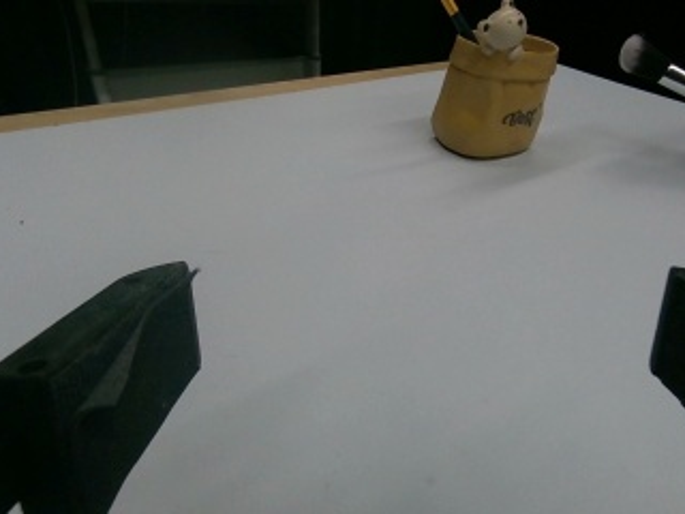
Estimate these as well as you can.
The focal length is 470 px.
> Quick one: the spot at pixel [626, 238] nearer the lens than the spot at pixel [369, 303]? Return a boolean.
False
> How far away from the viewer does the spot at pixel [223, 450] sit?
152mm
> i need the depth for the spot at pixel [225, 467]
148mm
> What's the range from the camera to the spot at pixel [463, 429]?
161mm
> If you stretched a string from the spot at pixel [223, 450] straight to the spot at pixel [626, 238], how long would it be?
249mm
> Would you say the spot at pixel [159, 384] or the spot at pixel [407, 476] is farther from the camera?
The spot at pixel [407, 476]
